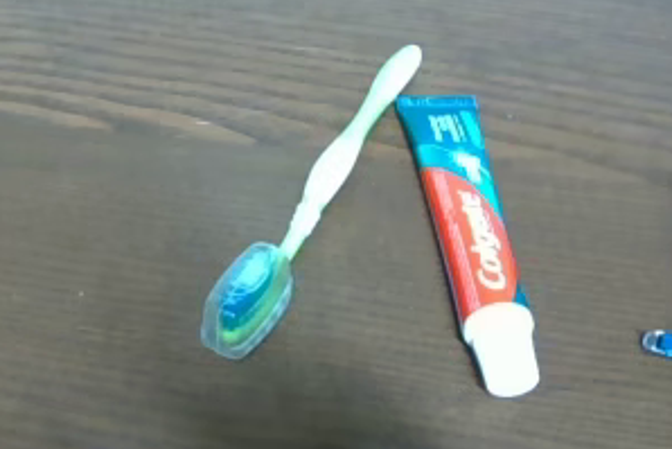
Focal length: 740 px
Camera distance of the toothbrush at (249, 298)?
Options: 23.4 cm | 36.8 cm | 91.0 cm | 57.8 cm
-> 23.4 cm
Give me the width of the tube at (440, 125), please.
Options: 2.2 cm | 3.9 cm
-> 2.2 cm
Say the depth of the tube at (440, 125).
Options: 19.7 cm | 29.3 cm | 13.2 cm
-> 29.3 cm
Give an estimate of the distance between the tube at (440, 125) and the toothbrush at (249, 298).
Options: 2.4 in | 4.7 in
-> 4.7 in
